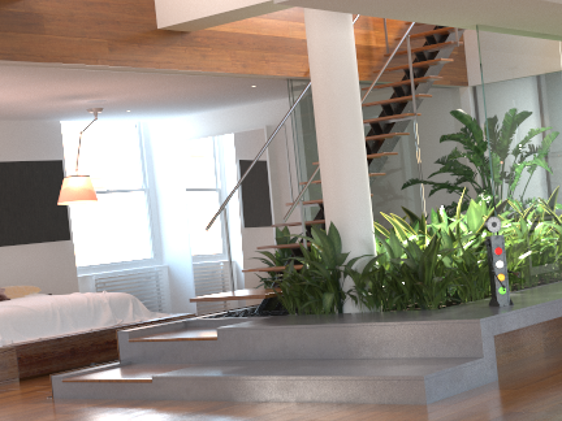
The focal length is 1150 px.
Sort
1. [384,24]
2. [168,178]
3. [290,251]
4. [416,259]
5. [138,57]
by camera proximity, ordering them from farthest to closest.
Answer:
[168,178] → [384,24] → [290,251] → [138,57] → [416,259]

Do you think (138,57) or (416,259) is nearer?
(416,259)

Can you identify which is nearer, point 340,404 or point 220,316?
point 340,404

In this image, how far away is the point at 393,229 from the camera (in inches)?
388

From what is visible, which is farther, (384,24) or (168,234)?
(168,234)

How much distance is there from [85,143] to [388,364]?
739 centimetres

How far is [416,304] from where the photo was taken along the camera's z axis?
8.27 metres

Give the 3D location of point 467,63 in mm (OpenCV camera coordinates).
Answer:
(1967, -1563, 12086)

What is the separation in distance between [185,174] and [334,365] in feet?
22.3

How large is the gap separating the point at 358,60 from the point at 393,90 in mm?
718

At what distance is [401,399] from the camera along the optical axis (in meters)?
6.08

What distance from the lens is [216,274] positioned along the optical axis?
13070 mm

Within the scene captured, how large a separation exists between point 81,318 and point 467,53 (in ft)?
16.0

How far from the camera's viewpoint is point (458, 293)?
791 centimetres

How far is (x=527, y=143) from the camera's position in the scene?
832cm

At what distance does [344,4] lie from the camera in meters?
6.82

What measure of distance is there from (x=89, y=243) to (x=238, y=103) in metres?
2.33

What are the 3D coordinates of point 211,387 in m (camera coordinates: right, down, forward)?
(-0.41, 1.07, 7.02)

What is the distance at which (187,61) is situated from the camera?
29.9 feet

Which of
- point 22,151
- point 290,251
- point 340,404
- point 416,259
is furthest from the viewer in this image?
point 22,151

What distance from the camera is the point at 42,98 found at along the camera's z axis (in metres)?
10.6

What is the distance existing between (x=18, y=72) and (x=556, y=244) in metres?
4.23

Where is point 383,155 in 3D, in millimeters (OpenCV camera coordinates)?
(837, -454, 9460)
